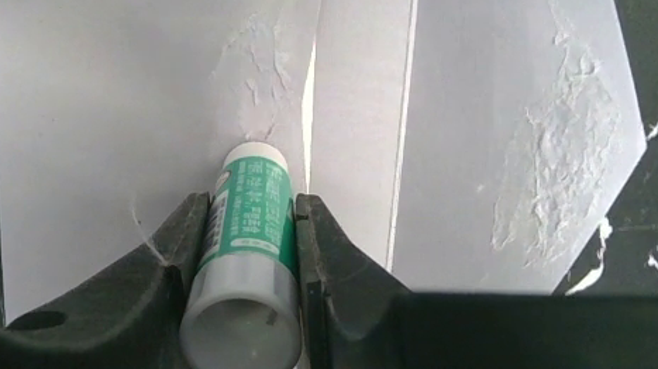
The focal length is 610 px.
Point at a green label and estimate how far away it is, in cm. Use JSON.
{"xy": [251, 227], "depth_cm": 11.7}
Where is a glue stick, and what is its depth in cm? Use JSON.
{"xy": [240, 327], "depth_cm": 10.3}
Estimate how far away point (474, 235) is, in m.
0.18
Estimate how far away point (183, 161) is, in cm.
16.6
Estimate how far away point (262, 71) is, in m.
0.16
